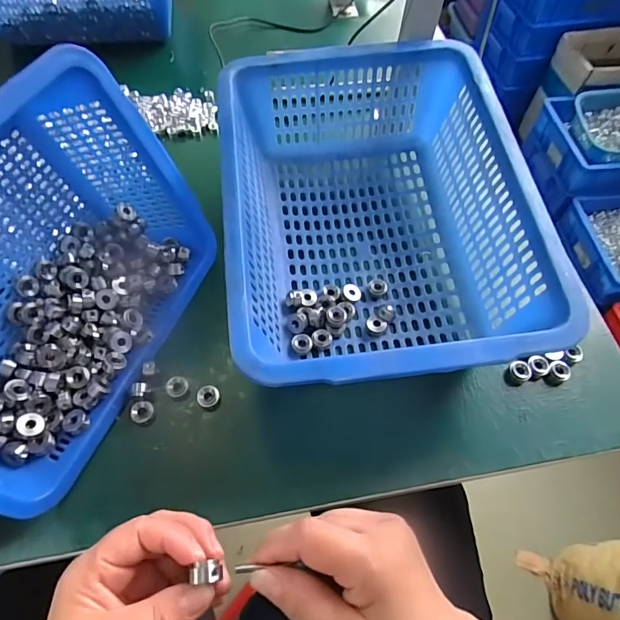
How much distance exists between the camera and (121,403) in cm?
40.6

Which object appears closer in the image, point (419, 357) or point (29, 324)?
point (419, 357)

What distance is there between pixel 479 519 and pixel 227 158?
1.123m

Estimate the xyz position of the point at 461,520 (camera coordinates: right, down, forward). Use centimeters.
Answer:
(16.0, 22.2, 47.3)

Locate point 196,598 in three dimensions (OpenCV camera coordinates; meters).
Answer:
(-0.064, 0.163, 0.253)

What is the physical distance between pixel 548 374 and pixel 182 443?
350 millimetres

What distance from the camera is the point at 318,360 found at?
32.3cm

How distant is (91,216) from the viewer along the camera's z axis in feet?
1.474

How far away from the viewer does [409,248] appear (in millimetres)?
503

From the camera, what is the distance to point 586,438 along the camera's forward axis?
0.400 meters

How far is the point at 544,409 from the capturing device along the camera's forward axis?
1.355 feet

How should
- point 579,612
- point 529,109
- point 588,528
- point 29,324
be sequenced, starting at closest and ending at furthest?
point 29,324 → point 579,612 → point 588,528 → point 529,109

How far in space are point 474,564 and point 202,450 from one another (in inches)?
11.87

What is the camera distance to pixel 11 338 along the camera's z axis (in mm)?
408

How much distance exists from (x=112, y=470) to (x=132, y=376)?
8.2cm

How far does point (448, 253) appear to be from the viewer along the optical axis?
19.44 inches

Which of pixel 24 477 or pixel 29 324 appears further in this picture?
pixel 29 324

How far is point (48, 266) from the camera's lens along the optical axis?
0.423 metres

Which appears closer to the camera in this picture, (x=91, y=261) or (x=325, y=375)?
(x=325, y=375)

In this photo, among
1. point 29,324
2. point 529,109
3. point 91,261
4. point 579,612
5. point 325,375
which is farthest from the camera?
point 529,109

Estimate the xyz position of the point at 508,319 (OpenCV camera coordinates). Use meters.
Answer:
(0.180, 0.009, 0.406)

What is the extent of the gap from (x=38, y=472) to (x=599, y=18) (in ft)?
6.572

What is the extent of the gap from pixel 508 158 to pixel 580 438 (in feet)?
0.850
